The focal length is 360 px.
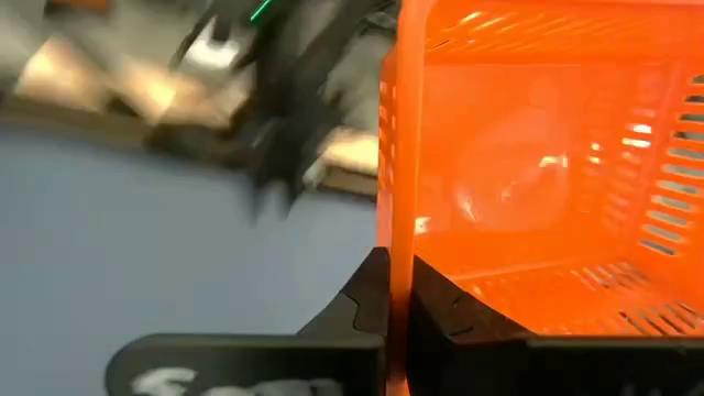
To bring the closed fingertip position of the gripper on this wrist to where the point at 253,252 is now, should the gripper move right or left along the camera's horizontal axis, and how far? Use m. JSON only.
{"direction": "left", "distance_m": 0.137}

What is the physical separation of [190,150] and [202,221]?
4.61 inches

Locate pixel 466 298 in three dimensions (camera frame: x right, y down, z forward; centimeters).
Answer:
(2.3, 2.0, 7.1)

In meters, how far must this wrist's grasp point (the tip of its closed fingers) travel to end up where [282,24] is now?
0.252

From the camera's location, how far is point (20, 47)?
1.343ft

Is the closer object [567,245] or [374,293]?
[374,293]

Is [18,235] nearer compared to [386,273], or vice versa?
[386,273]

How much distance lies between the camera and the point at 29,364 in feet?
0.967

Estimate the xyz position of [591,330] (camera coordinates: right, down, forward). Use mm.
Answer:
(125, 69, 185)

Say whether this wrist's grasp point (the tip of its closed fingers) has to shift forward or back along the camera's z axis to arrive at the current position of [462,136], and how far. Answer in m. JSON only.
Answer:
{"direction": "forward", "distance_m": 0.080}

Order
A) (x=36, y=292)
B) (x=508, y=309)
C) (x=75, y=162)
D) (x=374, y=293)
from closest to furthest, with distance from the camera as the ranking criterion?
(x=374, y=293)
(x=508, y=309)
(x=36, y=292)
(x=75, y=162)

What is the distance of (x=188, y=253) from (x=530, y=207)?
0.363 metres

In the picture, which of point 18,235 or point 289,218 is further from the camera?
point 289,218

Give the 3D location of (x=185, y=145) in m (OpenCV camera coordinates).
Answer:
(-0.234, -0.075, 0.496)

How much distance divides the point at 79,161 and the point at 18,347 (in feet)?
0.687

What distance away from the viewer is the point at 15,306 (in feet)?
1.024

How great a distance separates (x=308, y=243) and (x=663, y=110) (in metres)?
0.398

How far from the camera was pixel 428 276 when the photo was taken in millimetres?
83

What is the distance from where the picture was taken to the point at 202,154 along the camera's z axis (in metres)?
0.501

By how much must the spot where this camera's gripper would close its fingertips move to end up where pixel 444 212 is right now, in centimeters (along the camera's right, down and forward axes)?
(4.1, -1.1, 8.9)

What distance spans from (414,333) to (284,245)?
41.4 centimetres

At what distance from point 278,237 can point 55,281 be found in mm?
236

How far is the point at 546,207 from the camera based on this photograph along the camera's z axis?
0.211 meters

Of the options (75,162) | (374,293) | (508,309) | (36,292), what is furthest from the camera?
(75,162)

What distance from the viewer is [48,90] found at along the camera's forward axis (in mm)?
433

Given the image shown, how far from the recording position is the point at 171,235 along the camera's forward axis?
0.414m

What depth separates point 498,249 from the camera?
0.210 m
